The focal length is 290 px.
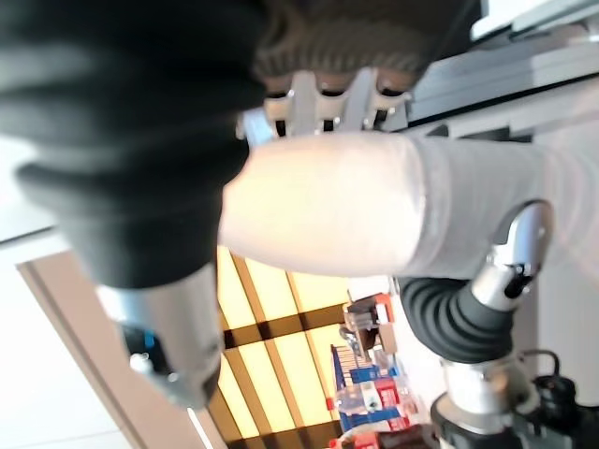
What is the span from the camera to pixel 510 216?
5.32 inches

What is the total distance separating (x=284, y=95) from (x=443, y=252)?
10.9cm

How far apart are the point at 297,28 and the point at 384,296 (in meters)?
0.791

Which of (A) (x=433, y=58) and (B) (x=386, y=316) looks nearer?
(A) (x=433, y=58)

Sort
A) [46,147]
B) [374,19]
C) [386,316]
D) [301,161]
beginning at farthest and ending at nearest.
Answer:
[386,316], [301,161], [374,19], [46,147]

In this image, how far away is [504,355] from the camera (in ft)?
0.582

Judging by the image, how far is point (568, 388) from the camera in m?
0.173

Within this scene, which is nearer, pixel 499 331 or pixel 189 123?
pixel 189 123

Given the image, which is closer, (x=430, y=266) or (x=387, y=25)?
(x=387, y=25)

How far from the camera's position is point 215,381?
90 mm

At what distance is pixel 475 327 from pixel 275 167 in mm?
137

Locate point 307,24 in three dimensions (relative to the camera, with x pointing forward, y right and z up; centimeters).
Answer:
(6.4, 0.5, 4.6)

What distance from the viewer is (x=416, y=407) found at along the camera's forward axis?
770 millimetres

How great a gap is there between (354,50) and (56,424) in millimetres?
1120

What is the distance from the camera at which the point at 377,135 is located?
0.137 m

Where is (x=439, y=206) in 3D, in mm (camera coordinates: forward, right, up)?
(131, 68, 14)

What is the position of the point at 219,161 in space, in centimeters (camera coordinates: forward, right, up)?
(5.8, -1.3, 1.5)

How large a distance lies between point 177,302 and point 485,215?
13.8 cm

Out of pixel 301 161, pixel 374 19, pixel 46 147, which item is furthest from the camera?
pixel 301 161

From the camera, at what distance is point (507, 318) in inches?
6.11

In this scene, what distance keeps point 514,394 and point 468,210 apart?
134 mm

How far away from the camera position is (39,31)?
0.119 ft

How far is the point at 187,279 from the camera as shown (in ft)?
0.209
